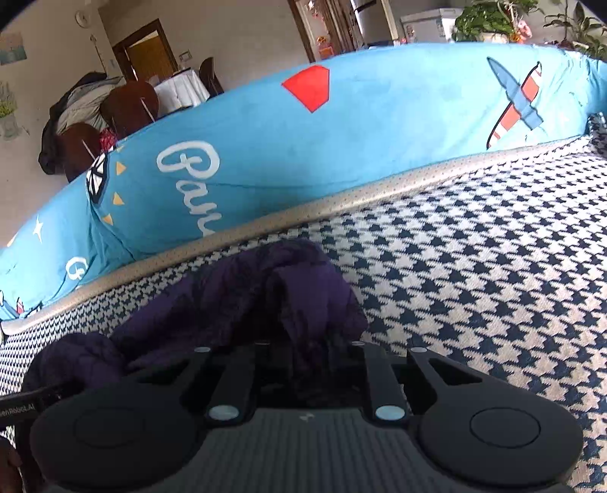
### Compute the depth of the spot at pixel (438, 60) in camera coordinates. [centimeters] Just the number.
26.5

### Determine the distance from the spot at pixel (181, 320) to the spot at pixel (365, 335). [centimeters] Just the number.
13.4

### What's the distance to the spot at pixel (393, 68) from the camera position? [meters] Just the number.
0.275

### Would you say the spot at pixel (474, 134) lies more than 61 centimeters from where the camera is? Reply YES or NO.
NO

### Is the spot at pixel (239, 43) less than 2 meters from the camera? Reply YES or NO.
NO

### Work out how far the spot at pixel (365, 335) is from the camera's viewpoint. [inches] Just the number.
7.9

